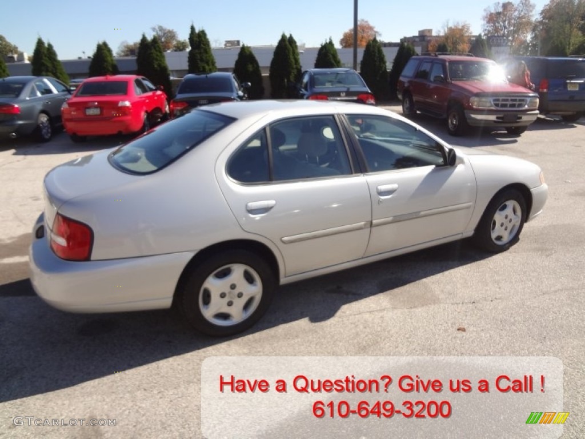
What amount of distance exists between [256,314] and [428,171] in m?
1.91

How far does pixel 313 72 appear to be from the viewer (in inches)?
476

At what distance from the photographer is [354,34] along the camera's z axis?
21.3 metres

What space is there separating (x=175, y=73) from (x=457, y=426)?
5531 cm

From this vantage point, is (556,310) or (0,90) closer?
(556,310)

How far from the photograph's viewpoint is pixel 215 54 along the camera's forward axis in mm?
56375

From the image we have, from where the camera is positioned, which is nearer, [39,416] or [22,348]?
[39,416]

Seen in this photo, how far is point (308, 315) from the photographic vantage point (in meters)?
3.83

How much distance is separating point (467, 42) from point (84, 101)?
7982 cm

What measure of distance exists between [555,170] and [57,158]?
9378 millimetres

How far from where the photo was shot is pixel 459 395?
2.94 m

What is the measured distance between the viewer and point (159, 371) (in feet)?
10.3

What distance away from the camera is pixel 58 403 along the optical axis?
2.81 meters

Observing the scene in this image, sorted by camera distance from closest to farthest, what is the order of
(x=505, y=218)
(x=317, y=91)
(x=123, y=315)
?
(x=123, y=315)
(x=505, y=218)
(x=317, y=91)

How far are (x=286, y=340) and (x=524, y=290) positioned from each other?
2170 mm

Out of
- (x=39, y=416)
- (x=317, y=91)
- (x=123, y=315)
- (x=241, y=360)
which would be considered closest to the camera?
(x=39, y=416)

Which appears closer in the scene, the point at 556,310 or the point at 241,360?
the point at 241,360

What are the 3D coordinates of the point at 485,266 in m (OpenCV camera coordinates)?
(1.83, 0.45, 4.68)

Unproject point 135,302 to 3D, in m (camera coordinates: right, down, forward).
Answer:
(-0.99, 0.53, 3.13)

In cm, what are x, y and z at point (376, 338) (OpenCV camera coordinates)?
(60, 84, 350)

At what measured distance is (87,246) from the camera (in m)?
2.96

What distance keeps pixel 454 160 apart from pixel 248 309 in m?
2.20

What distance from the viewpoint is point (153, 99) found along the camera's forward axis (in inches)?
475
